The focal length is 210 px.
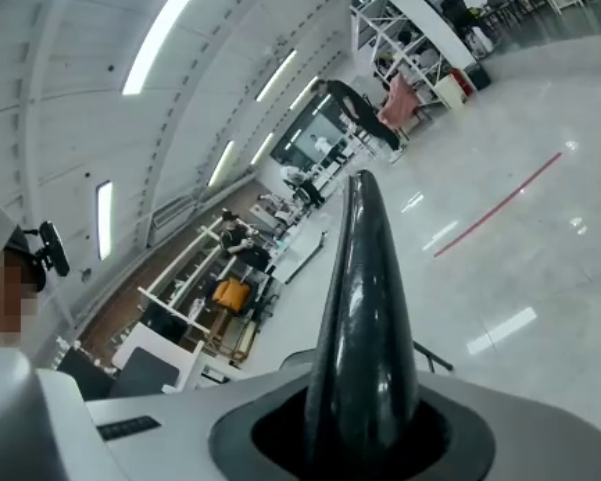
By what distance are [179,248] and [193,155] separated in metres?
1.906

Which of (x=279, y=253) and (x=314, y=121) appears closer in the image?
(x=279, y=253)

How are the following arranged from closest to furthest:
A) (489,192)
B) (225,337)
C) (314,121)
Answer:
1. (489,192)
2. (225,337)
3. (314,121)

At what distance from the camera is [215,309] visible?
3.541 m

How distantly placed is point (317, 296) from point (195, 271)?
2.840m

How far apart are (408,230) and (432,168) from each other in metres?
0.760

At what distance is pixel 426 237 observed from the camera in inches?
44.90

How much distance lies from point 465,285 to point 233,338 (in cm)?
350.1

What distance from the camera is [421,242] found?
1.155m

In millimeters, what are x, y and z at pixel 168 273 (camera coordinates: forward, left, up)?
(3676, 2410, -537)

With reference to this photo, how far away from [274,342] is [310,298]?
29.44 inches

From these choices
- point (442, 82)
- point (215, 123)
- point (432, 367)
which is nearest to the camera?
point (432, 367)

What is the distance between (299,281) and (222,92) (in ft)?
11.478

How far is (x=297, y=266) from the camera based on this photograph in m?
3.240

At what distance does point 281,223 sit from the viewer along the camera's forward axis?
553.2cm

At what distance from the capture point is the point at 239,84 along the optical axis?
3572 millimetres

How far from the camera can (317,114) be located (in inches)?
195.63

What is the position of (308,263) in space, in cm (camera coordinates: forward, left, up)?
(311.3, -11.7, -33.7)

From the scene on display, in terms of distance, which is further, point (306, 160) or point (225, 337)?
point (306, 160)

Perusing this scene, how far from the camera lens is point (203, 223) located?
202.35 inches

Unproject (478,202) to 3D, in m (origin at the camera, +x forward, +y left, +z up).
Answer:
(0.903, -0.978, 0.245)

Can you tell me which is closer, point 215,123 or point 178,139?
point 178,139

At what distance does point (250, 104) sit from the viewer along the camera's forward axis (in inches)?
162.95
